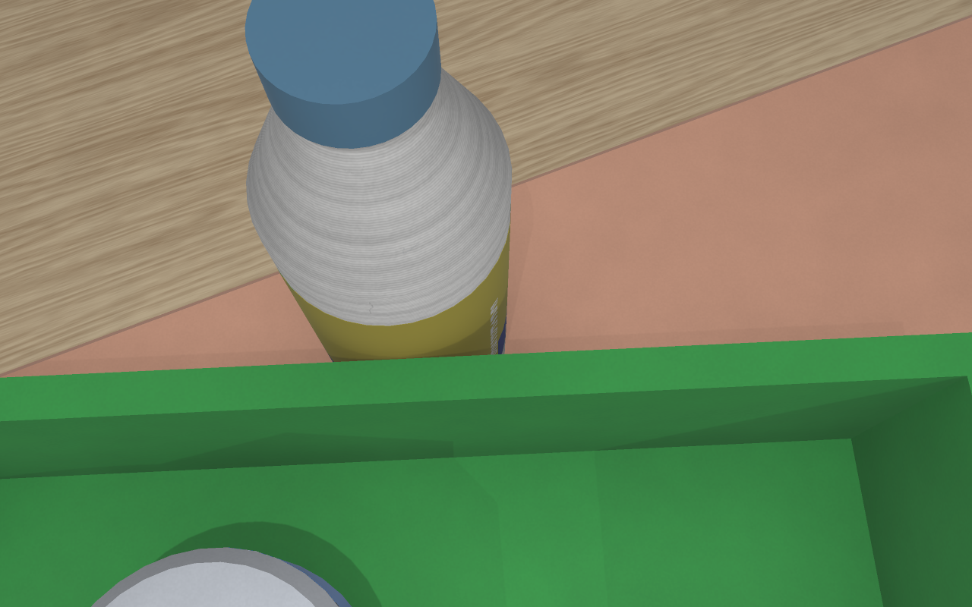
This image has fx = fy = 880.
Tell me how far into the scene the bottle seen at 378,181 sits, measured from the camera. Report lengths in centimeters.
15.5 cm
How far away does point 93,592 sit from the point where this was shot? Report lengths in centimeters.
26.1 cm
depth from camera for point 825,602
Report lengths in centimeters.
25.9 cm
